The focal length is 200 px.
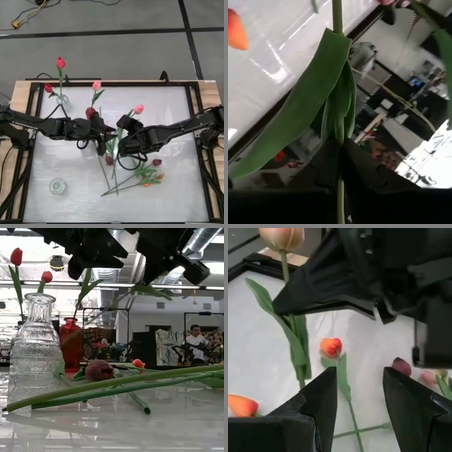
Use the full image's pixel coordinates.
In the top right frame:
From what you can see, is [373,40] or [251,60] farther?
[373,40]

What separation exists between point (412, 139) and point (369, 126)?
3.461ft

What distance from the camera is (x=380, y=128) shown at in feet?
11.413

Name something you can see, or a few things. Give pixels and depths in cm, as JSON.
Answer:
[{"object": "long green leaf", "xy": [304, 118], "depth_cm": 10.4}]

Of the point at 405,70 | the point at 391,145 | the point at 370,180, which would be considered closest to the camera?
the point at 370,180

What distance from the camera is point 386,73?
3368 mm

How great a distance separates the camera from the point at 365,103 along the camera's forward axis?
300.2 cm

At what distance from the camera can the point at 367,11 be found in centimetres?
46.7

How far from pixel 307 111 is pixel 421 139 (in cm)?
308.4

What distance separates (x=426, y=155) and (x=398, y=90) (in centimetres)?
140.7

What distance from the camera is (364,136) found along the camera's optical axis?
9.500 feet

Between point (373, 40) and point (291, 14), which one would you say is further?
point (373, 40)

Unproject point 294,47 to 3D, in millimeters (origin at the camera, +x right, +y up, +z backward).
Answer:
(-82, 115, -351)

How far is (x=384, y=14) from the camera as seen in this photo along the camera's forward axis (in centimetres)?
51.1

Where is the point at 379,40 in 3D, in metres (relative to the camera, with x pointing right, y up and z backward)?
(0.587, 1.092, -3.159)

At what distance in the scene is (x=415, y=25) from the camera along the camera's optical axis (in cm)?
390.8

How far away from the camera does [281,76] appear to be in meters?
0.380

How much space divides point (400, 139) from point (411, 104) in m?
0.865
